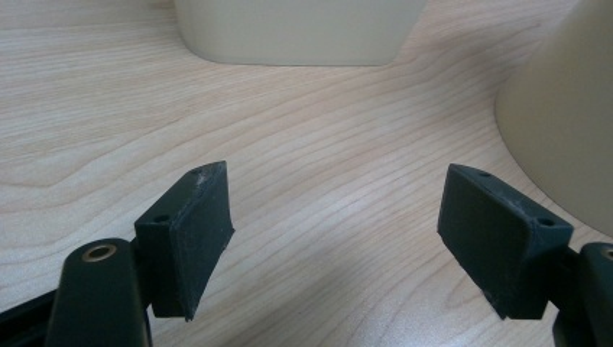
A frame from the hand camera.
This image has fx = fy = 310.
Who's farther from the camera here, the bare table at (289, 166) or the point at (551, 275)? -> the bare table at (289, 166)
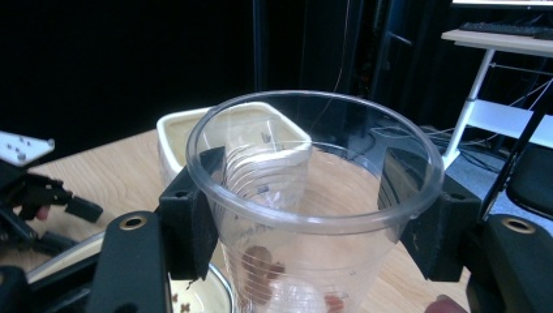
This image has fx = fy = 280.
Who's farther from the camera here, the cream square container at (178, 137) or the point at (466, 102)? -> the point at (466, 102)
